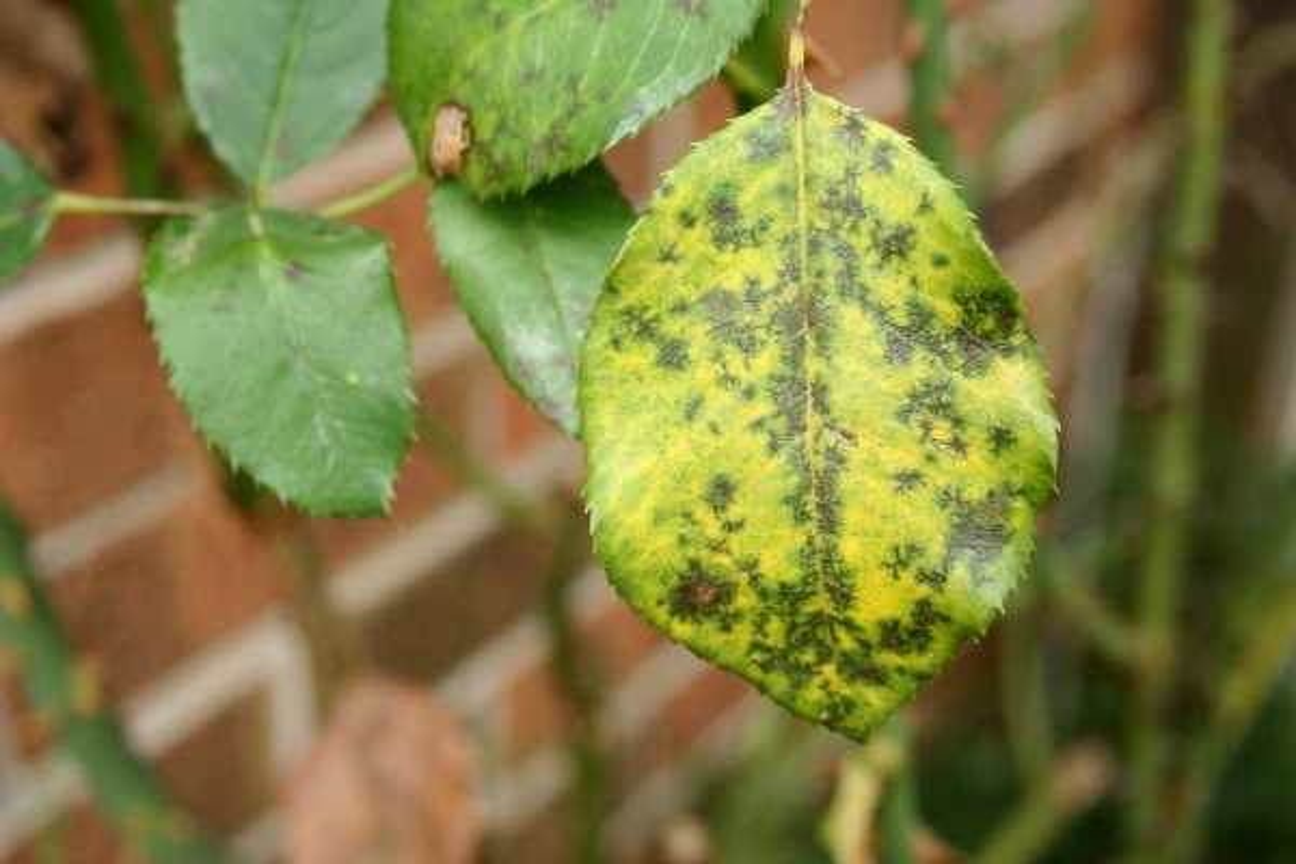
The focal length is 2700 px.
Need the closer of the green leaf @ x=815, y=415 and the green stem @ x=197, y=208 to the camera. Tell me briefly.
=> The green leaf, by the look of it.
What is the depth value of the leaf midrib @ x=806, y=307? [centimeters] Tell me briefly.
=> It's 22.5 centimeters away.
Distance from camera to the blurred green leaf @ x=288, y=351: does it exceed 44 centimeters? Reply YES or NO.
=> NO.
